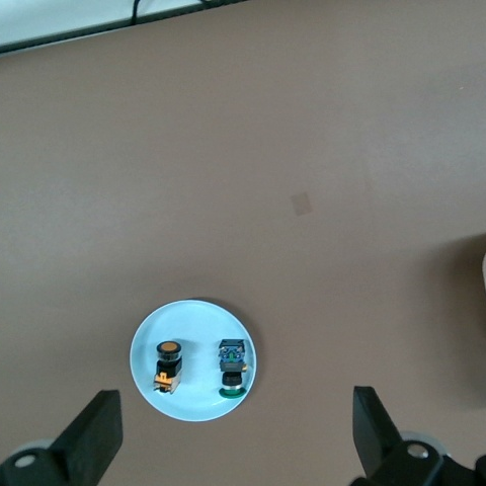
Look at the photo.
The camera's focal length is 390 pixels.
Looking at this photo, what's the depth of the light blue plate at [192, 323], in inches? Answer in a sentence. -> The light blue plate at [192, 323] lies at roughly 22.6 in from the camera.
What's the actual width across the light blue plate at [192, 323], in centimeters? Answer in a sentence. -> Edge to edge, the light blue plate at [192, 323] spans 18.3 cm.
